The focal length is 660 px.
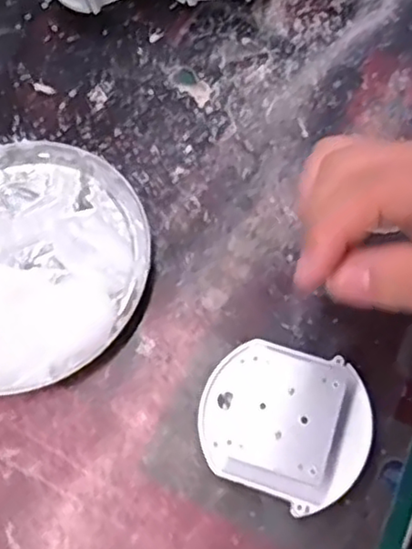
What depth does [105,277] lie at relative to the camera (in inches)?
13.14

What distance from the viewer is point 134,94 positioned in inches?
14.78

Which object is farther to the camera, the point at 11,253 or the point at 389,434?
the point at 11,253

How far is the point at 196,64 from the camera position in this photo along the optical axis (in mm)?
377

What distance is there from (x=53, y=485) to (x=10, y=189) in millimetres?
152

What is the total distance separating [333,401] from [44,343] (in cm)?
13.6

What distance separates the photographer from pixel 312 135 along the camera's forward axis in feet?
1.18

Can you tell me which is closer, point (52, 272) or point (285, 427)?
point (285, 427)

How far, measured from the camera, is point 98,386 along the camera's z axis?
0.32 meters

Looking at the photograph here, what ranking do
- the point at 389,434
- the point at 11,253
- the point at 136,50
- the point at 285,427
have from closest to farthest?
1. the point at 285,427
2. the point at 389,434
3. the point at 11,253
4. the point at 136,50

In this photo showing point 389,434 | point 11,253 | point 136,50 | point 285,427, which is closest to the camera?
point 285,427

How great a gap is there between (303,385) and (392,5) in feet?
0.81

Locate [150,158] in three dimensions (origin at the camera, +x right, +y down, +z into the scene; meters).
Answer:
(-0.030, -0.065, 0.360)

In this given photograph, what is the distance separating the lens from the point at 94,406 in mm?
318

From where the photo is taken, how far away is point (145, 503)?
0.30 metres

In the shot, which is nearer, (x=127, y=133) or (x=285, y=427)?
(x=285, y=427)

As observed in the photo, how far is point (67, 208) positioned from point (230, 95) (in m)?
0.11

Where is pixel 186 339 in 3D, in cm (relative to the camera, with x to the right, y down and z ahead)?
(-0.9, 3.0, 32.5)

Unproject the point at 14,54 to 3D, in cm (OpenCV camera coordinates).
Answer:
(-11.5, -13.4, 39.2)

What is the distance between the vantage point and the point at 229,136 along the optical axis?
1.179 feet

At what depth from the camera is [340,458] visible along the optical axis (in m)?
0.28

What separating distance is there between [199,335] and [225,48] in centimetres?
17.4

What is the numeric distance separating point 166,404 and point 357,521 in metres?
0.10
